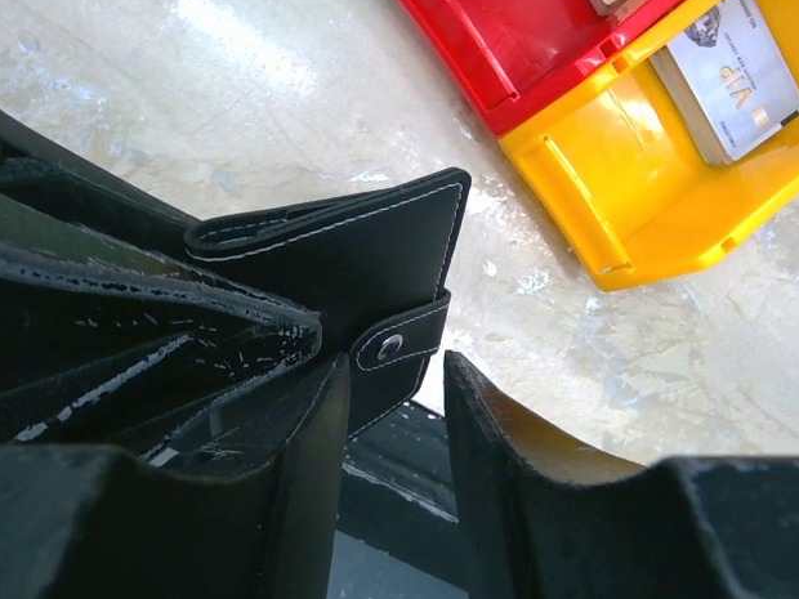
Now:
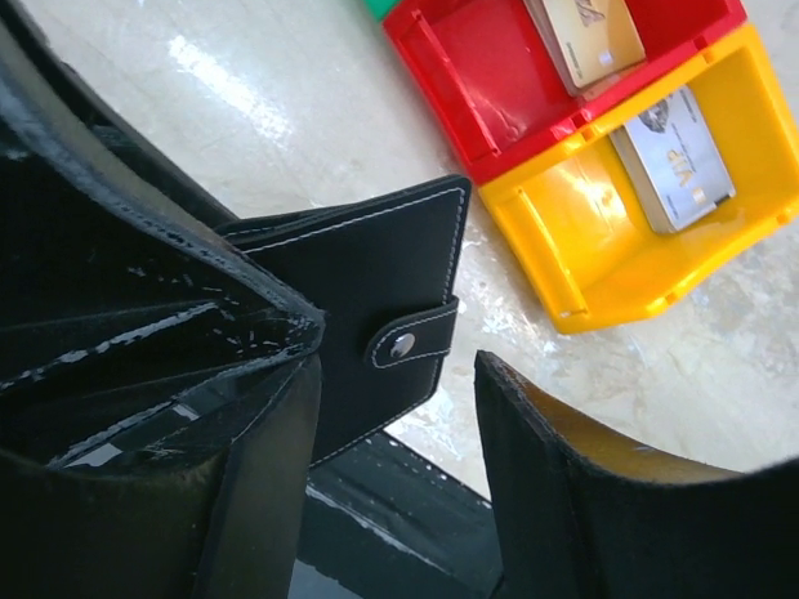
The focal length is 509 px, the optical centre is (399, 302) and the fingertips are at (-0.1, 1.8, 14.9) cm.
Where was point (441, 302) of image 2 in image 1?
[431, 298]
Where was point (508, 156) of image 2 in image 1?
[528, 100]
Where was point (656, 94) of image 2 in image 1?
[704, 3]
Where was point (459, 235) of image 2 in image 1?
[454, 231]
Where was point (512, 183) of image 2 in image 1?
[535, 130]
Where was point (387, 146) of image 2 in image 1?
[394, 102]
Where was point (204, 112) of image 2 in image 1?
[193, 90]
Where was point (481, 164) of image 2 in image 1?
[499, 111]
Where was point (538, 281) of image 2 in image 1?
[572, 236]
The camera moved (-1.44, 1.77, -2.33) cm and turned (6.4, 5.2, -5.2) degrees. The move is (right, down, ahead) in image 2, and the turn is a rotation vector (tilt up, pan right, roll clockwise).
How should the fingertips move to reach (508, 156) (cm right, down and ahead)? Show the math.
In image 1: (528, 100)
Lens distortion: small
Without the rotation = (528, 100) rotated by (-6.4, -5.2, 5.2) degrees = (490, 176)
Disparity in y = 176 - 156 = 20 px
Pixels from centre = 176 - 302 = -126 px
Depth = (focal length × move down - pixels from centre × move ahead) / disparity = (509 × 1.77 - (-126) × (-2.33)) / 20 = (900.93 - 293.58) / 20 = 607.35 / 20 = 30.4 cm
Right of the camera = (x - centre x) × depth / focal length = (508 - 399) × 30.4 / 509 = 6.5 cm
Down from the camera = (y - centre y) × depth / focal length = (156 - 302) × 30.4 / 509 = -8.7 cm
From the fingertips = (right, down, depth) - fingertips = (6.5, -8.7, 30.4) - (-0.1, 1.8, 14.9) = (6.6, -10.5, 15.5) cm
Between the fingers? no
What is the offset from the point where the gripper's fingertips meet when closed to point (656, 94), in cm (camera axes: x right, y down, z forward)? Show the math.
In image 1: (704, 3)
Lens distortion: small
Without the rotation = (704, 3) rotated by (-6.4, -5.2, 5.2) degrees = (651, 110)
Disparity in y = 110 - 94 = 16 px
Pixels from centre = 110 - 302 = -192 px
Depth = (focal length × move down - pixels from centre × move ahead) / disparity = (509 × 1.77 - (-192) × (-2.33)) / 16 = (900.93 - 447.36) / 16 = 453.57 / 16 = 28.3 cm
Right of the camera ≈ 14.5 cm
Down from the camera ≈ -11.8 cm
From the fingertips = (right, down, depth) - fingertips = (14.5, -11.8, 28.3) - (-0.1, 1.8, 14.9) = (14.6, -13.6, 13.4) cm
Between the fingers? no
